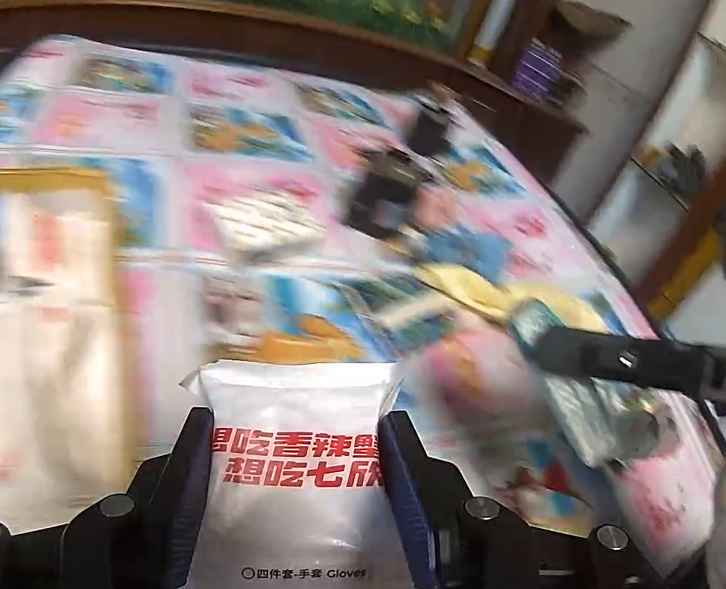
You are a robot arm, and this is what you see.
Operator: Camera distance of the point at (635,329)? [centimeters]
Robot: The point at (635,329) sits about 44.2cm away.
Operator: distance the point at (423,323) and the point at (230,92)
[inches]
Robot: Best guess: 16.1in.
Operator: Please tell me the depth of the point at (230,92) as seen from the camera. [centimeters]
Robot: Roughly 52.6cm from the viewpoint.
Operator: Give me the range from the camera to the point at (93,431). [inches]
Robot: About 6.7in from the camera.
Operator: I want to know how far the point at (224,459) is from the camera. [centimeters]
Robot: Depth: 11.2cm.
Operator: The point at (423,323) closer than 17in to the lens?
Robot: Yep
